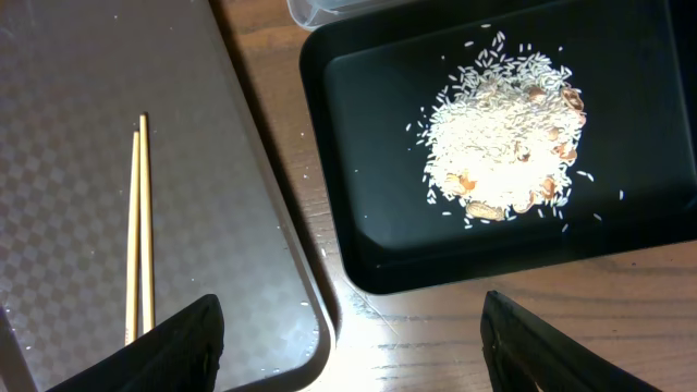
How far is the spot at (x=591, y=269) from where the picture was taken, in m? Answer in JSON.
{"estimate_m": 0.265}
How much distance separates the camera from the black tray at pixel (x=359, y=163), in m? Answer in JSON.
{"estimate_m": 0.276}
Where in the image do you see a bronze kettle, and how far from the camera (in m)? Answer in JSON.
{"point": null, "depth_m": null}
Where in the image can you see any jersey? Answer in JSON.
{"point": null}
